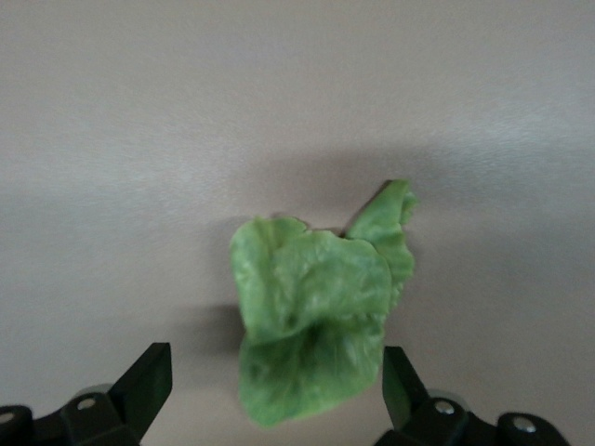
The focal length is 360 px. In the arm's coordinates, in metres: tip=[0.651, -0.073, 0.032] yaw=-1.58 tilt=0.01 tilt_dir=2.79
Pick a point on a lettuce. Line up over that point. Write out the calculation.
Lettuce: at (311, 307)
Where the gripper would land: (277, 363)
Error right in the picture ≈ 0.016 m
Error up in the picture ≈ 0.026 m
Picture right, in the arm's axes = (cos(yaw), sin(yaw)) = (cos(-1.58), sin(-1.58)) = (-0.009, -1.000)
Picture up, in the arm's axes = (-sin(yaw), cos(yaw)) = (1.000, -0.009)
Move = error right · picture right + error up · picture up = 0.016 · (-0.009, -1.000) + 0.026 · (1.000, -0.009) = (0.026, -0.016) m
New position = tip + move = (0.651, -0.073) + (0.026, -0.016) = (0.677, -0.089) m
Distance to move = √(0.026² + (-0.016)²) = 0.031 m
Lined up to begin with (within 0.02 m)? 0.031 ≥ 0.02, so no
